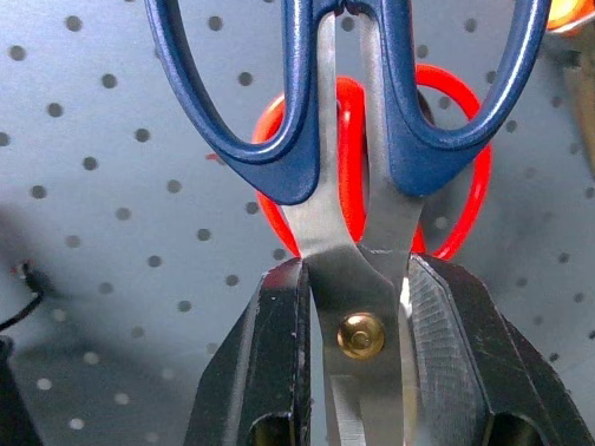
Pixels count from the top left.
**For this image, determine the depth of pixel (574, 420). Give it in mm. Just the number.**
59

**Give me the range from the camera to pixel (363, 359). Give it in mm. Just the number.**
102

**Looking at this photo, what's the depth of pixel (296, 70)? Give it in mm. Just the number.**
84

